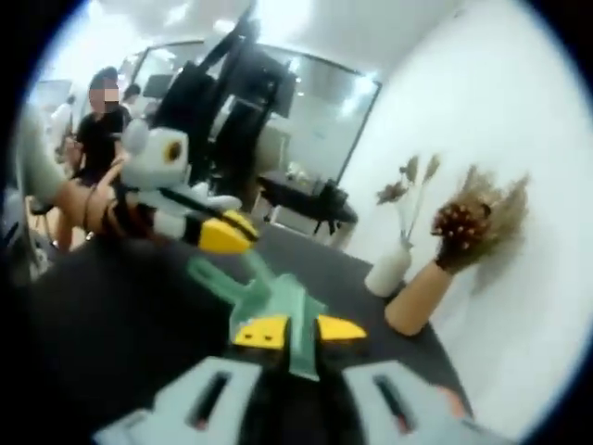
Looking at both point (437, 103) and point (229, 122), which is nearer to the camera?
point (437, 103)

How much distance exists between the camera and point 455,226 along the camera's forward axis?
0.756 ft

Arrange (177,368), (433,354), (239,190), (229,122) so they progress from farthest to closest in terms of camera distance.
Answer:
(239,190) > (229,122) > (433,354) > (177,368)

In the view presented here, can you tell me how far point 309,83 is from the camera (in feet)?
6.57

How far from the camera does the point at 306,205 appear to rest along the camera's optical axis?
1.18 meters

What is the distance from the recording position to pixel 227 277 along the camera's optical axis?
22.0 centimetres

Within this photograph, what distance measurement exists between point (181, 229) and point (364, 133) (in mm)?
2197

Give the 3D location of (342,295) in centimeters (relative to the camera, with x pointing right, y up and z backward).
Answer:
(7.3, -13.7, -34.9)

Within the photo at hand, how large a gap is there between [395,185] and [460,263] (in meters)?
0.21

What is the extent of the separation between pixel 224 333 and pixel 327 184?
105.5 cm

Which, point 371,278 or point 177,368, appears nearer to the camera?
point 177,368

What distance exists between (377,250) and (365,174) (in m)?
0.78

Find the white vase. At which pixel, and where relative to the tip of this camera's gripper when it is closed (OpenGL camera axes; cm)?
(388,269), offset (16.9, -4.3, -25.3)

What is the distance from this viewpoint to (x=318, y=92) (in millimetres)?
2030

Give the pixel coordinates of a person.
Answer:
(97, 139)

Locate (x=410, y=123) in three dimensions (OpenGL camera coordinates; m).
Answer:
(0.592, 0.558, -0.870)

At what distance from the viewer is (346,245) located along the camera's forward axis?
119.7 centimetres

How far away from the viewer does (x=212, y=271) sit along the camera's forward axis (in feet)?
0.70

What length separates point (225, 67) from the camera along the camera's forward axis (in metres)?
0.45
